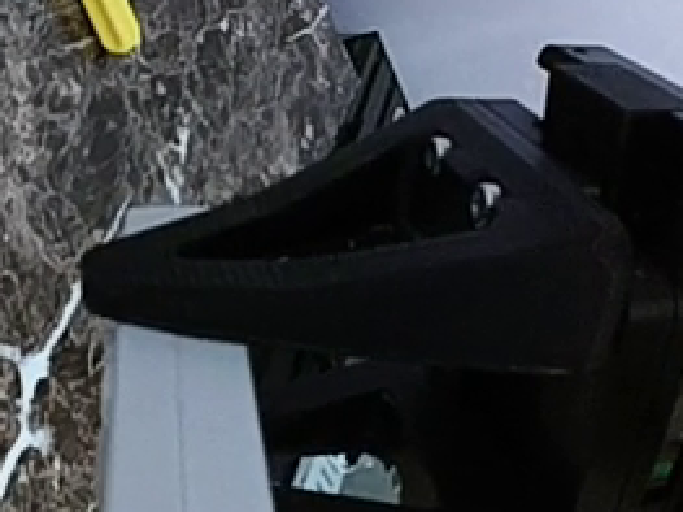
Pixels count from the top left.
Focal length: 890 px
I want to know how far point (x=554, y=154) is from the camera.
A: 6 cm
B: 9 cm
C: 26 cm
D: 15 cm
D: 15 cm
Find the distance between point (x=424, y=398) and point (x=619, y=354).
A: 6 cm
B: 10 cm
A: 6 cm
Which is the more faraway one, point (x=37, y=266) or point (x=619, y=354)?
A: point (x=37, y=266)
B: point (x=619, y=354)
A: point (x=37, y=266)
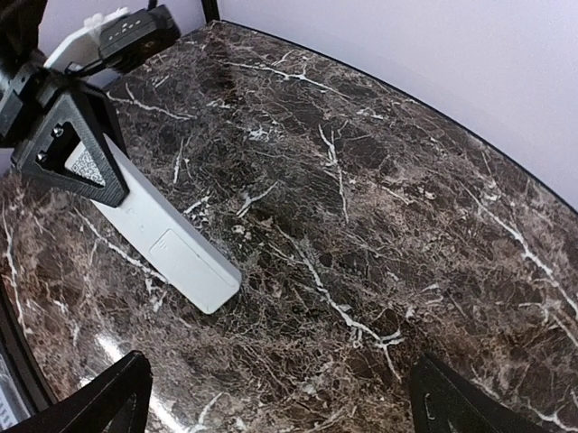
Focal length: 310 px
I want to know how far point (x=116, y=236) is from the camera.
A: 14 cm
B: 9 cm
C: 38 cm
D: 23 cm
C: 38 cm
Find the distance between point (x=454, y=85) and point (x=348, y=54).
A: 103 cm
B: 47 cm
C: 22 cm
C: 22 cm
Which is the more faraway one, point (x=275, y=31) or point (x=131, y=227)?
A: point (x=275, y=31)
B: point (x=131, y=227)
A: point (x=275, y=31)
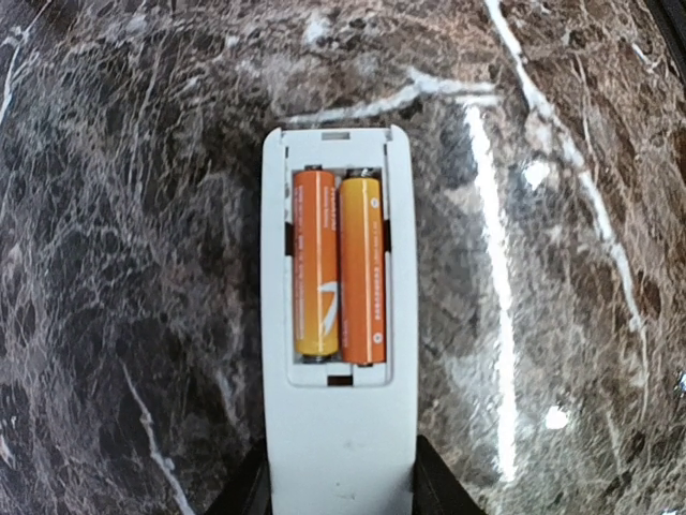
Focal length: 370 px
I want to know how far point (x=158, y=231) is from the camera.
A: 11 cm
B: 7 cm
A: 11 cm
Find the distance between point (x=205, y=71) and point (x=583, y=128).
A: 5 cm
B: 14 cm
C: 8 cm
B: 14 cm
